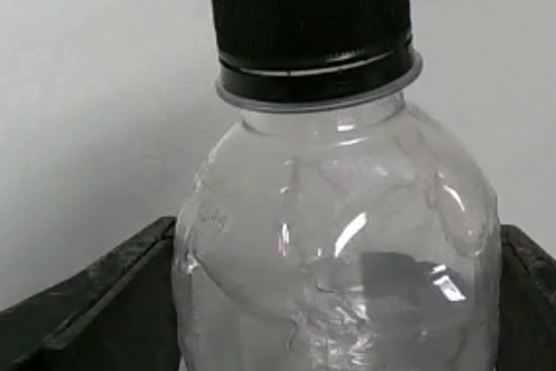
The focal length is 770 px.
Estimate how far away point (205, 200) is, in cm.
12.0
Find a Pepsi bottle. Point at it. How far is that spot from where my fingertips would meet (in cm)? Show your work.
Where the fingertips would meet: pixel (338, 240), depth ≈ 14.9 cm
Pepsi bottle: pixel (344, 206), depth ≈ 11.3 cm
Ahead = object depth - fingertip depth = 11.3 - 14.9 = -3.6 cm
Right of the fingertips ≈ 0.2 cm
Down from the fingertips ≈ -0.9 cm
Straight-line distance = √(ahead² + right² + down²) = √((-3.6)² + 0.2² + (-0.9)²) = 3.7 cm
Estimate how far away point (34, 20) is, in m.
0.232
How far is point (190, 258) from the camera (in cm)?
12.0
